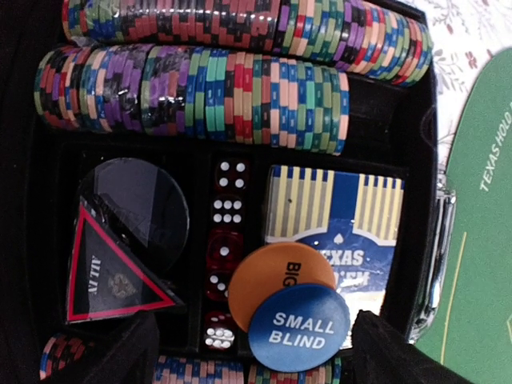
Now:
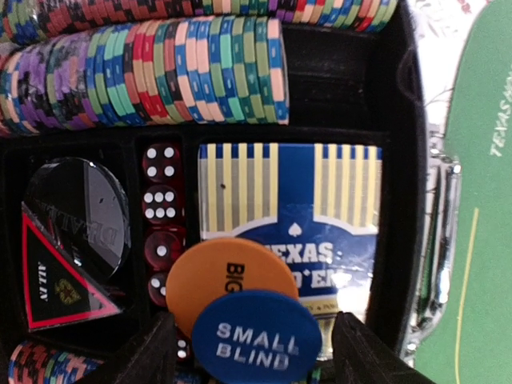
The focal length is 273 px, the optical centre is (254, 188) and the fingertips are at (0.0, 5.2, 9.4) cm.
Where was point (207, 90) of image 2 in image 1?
[292, 124]
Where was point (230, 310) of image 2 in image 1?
[287, 301]
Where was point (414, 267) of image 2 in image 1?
[422, 274]
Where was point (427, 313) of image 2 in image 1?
[422, 315]
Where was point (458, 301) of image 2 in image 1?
[446, 309]
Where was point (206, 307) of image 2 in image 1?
[266, 299]
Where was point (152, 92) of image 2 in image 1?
[246, 117]
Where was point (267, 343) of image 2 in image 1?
[311, 327]
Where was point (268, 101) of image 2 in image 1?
[334, 138]
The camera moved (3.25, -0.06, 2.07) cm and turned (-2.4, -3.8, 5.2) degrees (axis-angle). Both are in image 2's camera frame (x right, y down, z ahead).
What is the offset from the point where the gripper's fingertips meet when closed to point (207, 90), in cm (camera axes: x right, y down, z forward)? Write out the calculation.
Match in image 1: (292, 124)
Lens distortion: small
With the camera's turn undone = (292, 124) rotated by (2.4, 3.8, -5.2) degrees = (305, 107)
Parallax in x = 305 - 207 = 98 px
Pixels from centre = 305 - 254 = 51 px
Depth = (focal length * move right - pixels from centre * move ahead) / parallax = (273 * 3.25 - 51 * 2.07) / 98 = (887.25 - 105.57) / 98 = 781.68 / 98 = 8.0 cm
Right of the camera = (x - centre x) * depth / focal length = (207 - 254) * 8.0 / 273 = -1.4 cm
Down from the camera = (y - centre y) * depth / focal length = (90 - 188) * 8.0 / 273 = -2.9 cm
Offset = (right, down, depth) - fingertips = (-1.4, -2.9, 8.0) - (0.0, 5.2, 9.4) = (-1.4, -8.1, -1.4) cm
Between the fingers? no
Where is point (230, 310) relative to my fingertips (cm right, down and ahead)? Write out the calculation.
Match in image 1: (287, 301)
Lens distortion: small
With the camera's turn undone = (287, 301) rotated by (2.4, 3.8, -5.2) degrees = (314, 285)
Parallax in x = 314 - 230 = 84 px
Pixels from centre = 314 - 254 = 60 px
Depth = (focal length * move right - pixels from centre * move ahead) / parallax = (273 * 3.25 - 60 * 2.07) / 84 = (887.25 - 124.2) / 84 = 763.05 / 84 = 9.1 cm
Right of the camera ≈ -0.8 cm
Down from the camera ≈ 4.4 cm
Offset = (right, down, depth) - fingertips = (-0.8, 4.4, 9.1) - (0.0, 5.2, 9.4) = (-0.8, -0.8, -0.3) cm
Between the fingers? yes
